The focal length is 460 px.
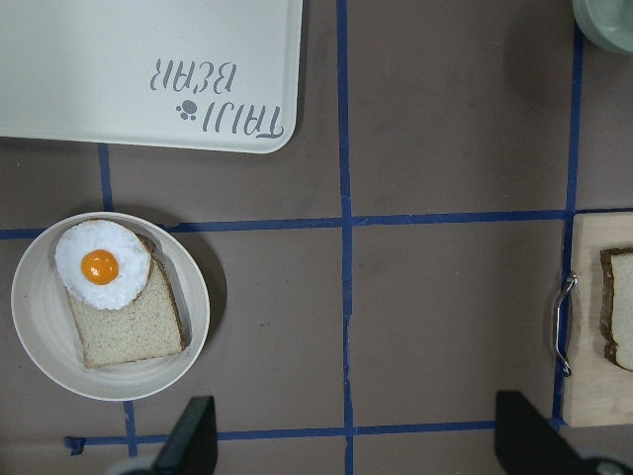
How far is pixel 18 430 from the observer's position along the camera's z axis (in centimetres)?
50.6

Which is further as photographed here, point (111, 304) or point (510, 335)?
point (510, 335)

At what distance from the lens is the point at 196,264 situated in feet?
1.575

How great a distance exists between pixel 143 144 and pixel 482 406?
0.455 m

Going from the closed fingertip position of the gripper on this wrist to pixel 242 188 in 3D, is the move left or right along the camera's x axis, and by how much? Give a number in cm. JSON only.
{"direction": "left", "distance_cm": 8.9}

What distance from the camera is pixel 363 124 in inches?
18.12

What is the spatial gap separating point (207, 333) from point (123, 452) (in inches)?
6.74

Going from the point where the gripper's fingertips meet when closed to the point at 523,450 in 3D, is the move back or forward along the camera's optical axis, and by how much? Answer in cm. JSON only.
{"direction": "back", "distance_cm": 3.5}

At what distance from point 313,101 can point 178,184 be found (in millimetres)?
159

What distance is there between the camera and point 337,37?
0.447m

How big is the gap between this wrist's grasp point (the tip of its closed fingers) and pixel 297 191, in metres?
0.329

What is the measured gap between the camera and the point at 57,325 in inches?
18.91

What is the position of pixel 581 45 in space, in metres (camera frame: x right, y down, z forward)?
(0.260, -0.190, 0.452)

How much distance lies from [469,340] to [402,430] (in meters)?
0.127

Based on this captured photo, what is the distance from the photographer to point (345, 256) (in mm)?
482

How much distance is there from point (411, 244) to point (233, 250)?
0.609ft

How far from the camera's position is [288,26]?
1.449 feet

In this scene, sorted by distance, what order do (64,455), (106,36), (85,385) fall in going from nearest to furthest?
(106,36) → (85,385) → (64,455)

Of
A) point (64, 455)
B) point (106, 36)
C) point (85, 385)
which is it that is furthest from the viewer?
point (64, 455)

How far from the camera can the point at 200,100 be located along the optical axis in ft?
1.482

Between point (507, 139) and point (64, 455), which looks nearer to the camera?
point (507, 139)

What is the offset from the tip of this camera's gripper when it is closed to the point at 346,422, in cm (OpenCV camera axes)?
(2.0, 14.8, 35.1)

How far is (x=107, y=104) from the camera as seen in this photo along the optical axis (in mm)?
450

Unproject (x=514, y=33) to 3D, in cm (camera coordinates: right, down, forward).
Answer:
(19.2, -20.0, 45.0)

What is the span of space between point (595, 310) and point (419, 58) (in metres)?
0.318

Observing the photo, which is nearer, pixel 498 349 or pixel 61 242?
pixel 61 242

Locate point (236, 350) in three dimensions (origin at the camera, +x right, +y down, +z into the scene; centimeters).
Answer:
(-8.8, 12.2, 49.6)
